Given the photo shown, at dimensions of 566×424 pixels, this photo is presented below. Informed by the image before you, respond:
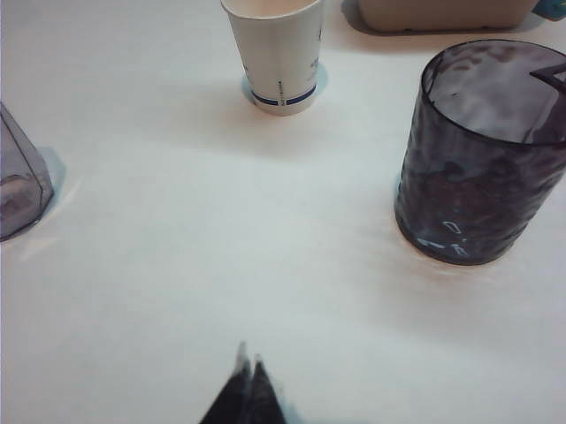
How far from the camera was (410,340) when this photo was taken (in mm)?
210

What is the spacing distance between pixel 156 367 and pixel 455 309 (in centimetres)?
16.2

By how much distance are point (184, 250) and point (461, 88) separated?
18.7 centimetres

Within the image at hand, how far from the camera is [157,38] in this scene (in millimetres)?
411

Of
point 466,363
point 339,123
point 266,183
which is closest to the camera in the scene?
point 466,363

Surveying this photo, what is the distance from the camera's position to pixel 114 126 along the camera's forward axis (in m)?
0.332

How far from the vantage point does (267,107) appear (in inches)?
12.73

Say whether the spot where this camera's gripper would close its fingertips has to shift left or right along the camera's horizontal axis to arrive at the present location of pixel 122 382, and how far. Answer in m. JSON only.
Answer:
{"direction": "left", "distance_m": 0.076}

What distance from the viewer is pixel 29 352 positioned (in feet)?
0.725

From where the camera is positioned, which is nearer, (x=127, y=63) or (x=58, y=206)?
(x=58, y=206)

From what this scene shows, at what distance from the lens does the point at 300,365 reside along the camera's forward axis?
8.13 inches

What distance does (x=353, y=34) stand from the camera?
389 millimetres

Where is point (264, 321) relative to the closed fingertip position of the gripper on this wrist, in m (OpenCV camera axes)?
(-0.004, 0.024, 0.126)

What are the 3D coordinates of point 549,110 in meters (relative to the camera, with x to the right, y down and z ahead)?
(0.134, -0.051, 0.207)

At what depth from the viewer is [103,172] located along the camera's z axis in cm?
30.2

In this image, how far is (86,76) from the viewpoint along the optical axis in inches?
14.93

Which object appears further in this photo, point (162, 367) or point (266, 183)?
point (266, 183)

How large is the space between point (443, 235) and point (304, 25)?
16.0 centimetres

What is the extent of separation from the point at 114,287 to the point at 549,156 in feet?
0.766

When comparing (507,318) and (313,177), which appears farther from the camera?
(313,177)

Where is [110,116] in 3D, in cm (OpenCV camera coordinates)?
(-15.0, -8.0, 34.2)

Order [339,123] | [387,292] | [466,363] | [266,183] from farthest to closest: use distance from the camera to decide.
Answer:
[339,123], [266,183], [387,292], [466,363]

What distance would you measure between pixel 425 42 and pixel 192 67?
0.216m

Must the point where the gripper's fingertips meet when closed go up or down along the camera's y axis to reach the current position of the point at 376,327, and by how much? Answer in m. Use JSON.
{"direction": "down", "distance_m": 0.025}

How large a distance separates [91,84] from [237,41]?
0.166 m

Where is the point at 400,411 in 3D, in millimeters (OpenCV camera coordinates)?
(53, 95, 191)

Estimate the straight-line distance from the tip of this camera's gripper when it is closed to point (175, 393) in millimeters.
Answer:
129
